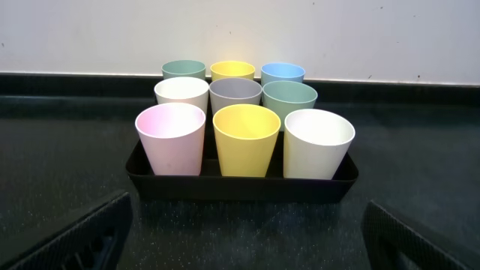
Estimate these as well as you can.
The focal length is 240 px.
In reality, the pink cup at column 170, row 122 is 65 mm wide.
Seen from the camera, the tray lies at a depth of 271 mm.
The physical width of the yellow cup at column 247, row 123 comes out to 63 mm.
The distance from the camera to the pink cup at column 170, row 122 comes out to 294 mm.
